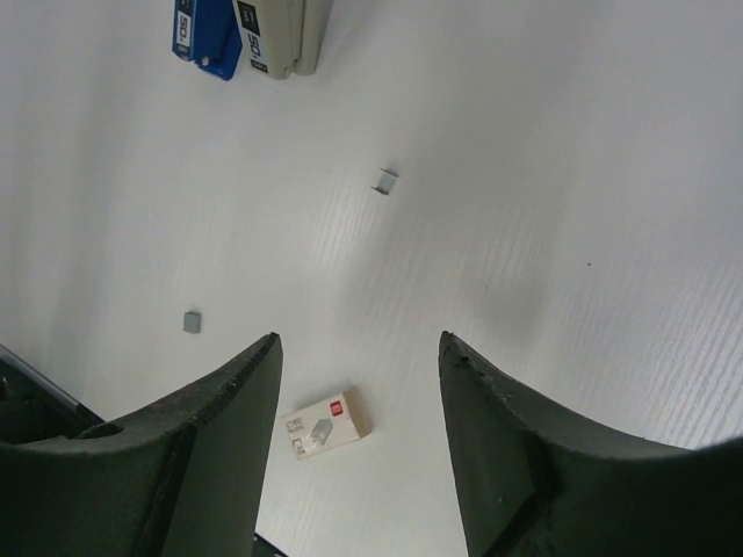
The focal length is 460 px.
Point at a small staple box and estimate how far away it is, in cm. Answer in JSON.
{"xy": [333, 422], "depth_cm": 28.3}
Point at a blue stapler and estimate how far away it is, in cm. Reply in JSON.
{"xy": [207, 40], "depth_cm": 30.3}
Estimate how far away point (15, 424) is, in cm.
42.5
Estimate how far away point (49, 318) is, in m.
0.45
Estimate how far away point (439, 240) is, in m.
0.26
